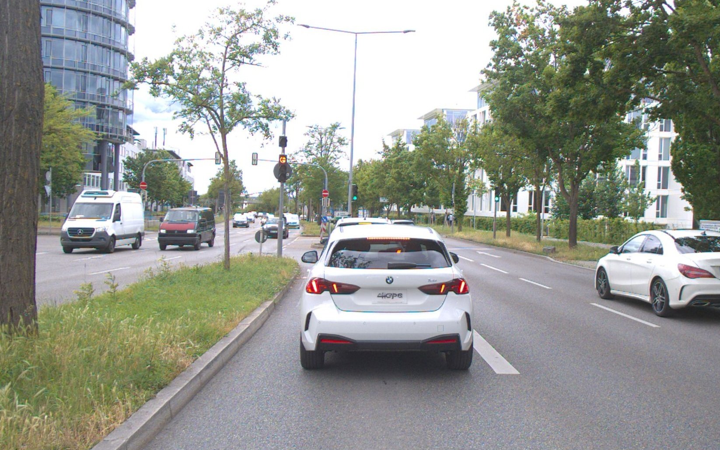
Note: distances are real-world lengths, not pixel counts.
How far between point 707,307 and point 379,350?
6332mm

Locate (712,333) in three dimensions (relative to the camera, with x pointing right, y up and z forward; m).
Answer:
(4.99, -1.47, 9.84)

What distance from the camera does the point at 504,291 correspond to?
51.0 feet

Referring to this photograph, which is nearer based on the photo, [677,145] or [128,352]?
[128,352]

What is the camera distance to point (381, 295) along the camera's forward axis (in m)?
6.88

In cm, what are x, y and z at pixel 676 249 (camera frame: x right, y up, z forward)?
(520, -39, 1145)

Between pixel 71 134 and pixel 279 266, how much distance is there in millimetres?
40499

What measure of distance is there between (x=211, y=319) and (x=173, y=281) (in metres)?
5.06

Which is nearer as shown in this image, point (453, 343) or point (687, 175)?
point (453, 343)

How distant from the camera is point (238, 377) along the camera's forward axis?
7.05 m

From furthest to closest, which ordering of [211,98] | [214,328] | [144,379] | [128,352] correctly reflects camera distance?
1. [211,98]
2. [214,328]
3. [128,352]
4. [144,379]

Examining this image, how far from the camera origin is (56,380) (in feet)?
18.5

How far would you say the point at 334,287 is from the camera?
6.85 metres

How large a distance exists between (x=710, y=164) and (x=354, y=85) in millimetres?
18557

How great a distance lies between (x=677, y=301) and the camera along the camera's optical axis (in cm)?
1125

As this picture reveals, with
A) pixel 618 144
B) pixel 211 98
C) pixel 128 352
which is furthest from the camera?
pixel 618 144

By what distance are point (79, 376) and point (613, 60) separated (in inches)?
766

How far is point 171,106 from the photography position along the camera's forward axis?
579 inches

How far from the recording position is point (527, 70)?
106ft

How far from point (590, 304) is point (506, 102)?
21.6 meters

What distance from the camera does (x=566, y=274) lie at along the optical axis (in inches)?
799

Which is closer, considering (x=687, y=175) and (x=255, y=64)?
(x=255, y=64)

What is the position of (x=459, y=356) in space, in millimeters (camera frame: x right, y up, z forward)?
(1007, -1270, 7139)
